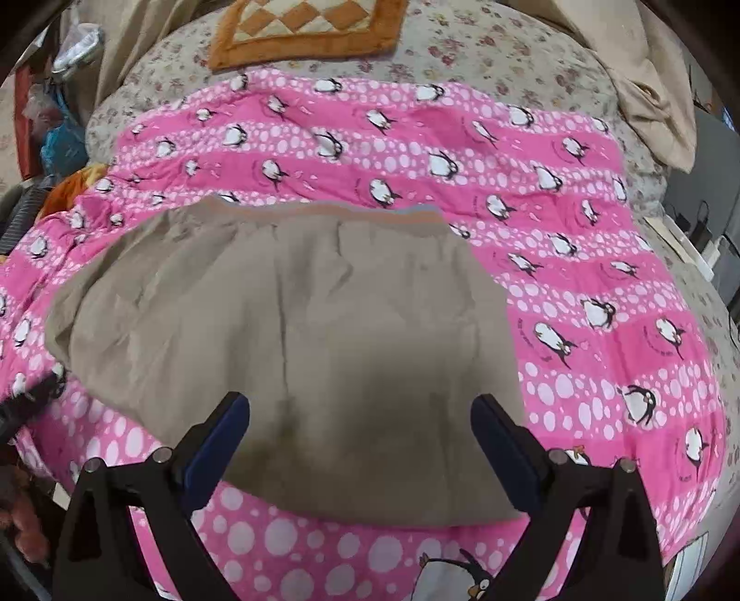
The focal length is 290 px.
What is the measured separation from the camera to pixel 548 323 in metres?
0.244

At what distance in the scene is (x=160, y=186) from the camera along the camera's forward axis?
0.437 metres

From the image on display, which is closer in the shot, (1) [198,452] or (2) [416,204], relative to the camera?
(1) [198,452]

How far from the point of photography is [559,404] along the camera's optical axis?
0.564ft

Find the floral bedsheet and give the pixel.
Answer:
(508,60)

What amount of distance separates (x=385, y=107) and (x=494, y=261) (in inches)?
12.26

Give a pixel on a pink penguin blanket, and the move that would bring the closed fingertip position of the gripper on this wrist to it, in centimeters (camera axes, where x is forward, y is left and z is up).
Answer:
[577, 277], offset (17.1, -30.0, 8.9)

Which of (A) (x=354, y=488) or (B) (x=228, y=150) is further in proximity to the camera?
(B) (x=228, y=150)

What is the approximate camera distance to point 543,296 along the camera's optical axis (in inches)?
10.78

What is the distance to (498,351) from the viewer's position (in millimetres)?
178

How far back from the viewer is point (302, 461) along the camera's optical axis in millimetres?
139

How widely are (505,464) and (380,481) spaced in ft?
0.269

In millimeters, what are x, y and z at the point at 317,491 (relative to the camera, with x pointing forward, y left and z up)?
(132, 22, -95)

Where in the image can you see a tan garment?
(296, 315)

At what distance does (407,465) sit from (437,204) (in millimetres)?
380

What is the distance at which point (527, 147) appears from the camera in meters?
0.353

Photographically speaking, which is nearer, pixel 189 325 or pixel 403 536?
pixel 403 536

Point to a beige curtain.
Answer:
(648,93)

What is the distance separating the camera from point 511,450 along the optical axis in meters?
0.073

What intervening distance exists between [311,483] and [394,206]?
39.3cm

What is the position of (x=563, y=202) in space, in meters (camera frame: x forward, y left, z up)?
(0.346, -0.336, 0.185)
